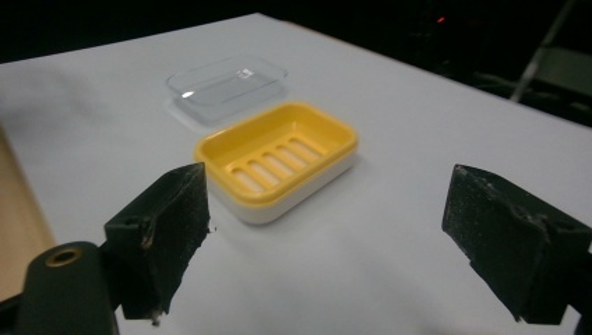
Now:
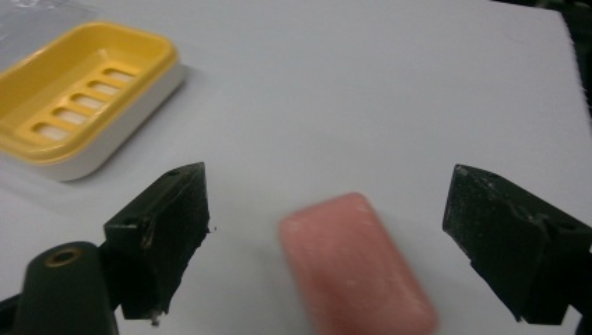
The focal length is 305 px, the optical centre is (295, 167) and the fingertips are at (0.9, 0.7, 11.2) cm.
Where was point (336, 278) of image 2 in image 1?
out of view
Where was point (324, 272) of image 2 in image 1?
out of view
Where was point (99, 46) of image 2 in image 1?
[293, 119]
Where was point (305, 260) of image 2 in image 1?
out of view
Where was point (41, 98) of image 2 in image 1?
[244, 149]
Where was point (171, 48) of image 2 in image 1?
[355, 138]
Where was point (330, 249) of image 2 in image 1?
out of view
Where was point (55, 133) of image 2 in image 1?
[244, 178]
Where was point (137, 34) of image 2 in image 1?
[329, 119]
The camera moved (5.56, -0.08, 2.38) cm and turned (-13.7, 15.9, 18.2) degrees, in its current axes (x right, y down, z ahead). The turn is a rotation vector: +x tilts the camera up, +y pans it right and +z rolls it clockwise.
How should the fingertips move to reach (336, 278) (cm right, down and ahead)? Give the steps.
In image 1: out of view, so can't triangulate
Depth by eye ≈ 14.2 cm
Right of the camera = (x − centre x) × depth ÷ focal length = (336 − 295) × 14.2 ÷ 305 = 1.9 cm
Down from the camera = (y − centre y) × depth ÷ focal length = (278 − 167) × 14.2 ÷ 305 = 5.2 cm
Offset = (right, down, depth) − fingertips = (1.9, 5.2, 14.2) − (0.9, 0.7, 11.2) = (1.0, 4.5, 3.0) cm
Between the fingers? no
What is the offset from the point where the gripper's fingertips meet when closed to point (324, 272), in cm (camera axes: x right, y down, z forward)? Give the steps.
In image 1: out of view, so can't triangulate
Depth by eye ≈ 14.4 cm
Right of the camera = (x − centre x) × depth ÷ focal length = (324 − 295) × 14.4 ÷ 305 = 1.4 cm
Down from the camera = (y − centre y) × depth ÷ focal length = (272 − 167) × 14.4 ÷ 305 = 5.0 cm
Offset = (right, down, depth) − fingertips = (1.4, 5.0, 14.4) − (0.9, 0.7, 11.2) = (0.5, 4.3, 3.2) cm
Between the fingers? no
